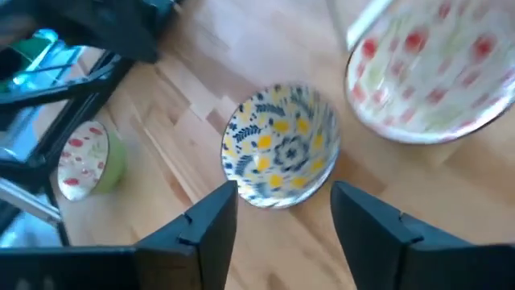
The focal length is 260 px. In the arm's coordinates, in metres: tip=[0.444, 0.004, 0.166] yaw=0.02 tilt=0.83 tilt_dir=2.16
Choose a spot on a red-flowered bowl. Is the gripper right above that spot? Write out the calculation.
Red-flowered bowl: at (430, 73)
Spot straight below the gripper: (363, 212)
Offset right in the picture ≈ 0.077 m
Offset up in the picture ≈ 0.125 m
Picture right, in the arm's axes = (cos(yaw), sin(yaw)) = (cos(0.02), sin(0.02)) = (1.000, 0.020)
Picture up, in the arm's axes = (-sin(yaw), cos(yaw)) = (-0.020, 1.000)
Move = offset right × picture right + offset up × picture up = 0.077 × (1.000, 0.020) + 0.125 × (-0.020, 1.000) = (0.074, 0.127) m
Target = tip + move = (0.444, 0.004) + (0.074, 0.127) = (0.518, 0.131) m
Distance to move = √(0.074² + 0.127²) = 0.147 m
Lined up (within 0.02 m)? 0.147 ≥ 0.02, so no
